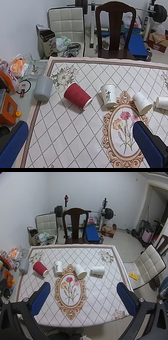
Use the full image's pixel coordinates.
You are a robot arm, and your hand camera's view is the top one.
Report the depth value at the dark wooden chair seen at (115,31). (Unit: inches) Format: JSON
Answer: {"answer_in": 46.9}
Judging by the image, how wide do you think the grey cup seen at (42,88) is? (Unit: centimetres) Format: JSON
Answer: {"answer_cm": 7.9}
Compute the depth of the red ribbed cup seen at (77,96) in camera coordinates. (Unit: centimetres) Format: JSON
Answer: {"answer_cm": 53.4}
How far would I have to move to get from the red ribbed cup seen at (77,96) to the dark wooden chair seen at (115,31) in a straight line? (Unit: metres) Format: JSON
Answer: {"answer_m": 0.964}
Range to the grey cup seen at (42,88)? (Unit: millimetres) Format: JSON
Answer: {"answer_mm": 563}
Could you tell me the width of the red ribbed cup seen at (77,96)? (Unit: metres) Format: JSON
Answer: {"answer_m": 0.074}
